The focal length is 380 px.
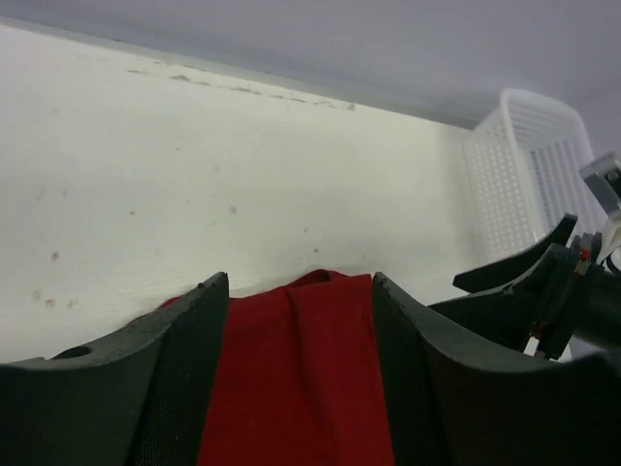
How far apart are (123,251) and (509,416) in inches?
13.61

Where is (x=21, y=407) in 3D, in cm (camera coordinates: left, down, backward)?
(3.9, 2.2, -4.9)

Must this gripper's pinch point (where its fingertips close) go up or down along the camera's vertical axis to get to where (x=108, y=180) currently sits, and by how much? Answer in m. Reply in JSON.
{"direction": "up", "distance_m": 0.075}

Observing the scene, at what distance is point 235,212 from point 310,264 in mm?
103

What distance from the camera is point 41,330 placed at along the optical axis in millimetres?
290

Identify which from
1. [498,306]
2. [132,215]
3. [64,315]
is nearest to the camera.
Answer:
[498,306]

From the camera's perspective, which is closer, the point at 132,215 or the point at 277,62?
the point at 132,215

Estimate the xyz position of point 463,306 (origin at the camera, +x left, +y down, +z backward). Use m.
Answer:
(-0.113, 0.054, -0.290)

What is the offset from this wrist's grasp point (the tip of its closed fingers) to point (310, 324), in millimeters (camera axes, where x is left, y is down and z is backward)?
(-2, 63, -225)

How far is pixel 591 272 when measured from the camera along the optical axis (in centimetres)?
24.5

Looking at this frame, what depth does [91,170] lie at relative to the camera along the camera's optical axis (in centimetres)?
33.2

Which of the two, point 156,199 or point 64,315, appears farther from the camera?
point 156,199

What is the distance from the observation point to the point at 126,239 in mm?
336

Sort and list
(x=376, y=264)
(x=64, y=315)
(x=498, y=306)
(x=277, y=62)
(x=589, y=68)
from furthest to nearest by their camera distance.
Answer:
(x=589, y=68) > (x=376, y=264) > (x=277, y=62) > (x=64, y=315) > (x=498, y=306)

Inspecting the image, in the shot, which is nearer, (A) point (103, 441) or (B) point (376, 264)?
(A) point (103, 441)

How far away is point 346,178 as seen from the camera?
0.488m

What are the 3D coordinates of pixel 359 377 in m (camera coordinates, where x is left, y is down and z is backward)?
(-0.047, 0.154, -0.413)

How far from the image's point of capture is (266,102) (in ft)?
1.458

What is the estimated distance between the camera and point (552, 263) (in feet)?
0.803

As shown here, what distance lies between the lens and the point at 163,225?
1.168ft

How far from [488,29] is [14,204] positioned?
506 millimetres

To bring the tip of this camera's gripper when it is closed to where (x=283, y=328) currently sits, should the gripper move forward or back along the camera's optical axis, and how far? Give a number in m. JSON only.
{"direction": "forward", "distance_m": 0.220}

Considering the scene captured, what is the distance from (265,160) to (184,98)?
10.5 cm

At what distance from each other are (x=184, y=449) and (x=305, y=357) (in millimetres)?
271

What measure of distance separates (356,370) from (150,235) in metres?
0.254

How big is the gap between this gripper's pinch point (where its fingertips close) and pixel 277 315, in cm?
22.5

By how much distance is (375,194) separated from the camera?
0.510 meters
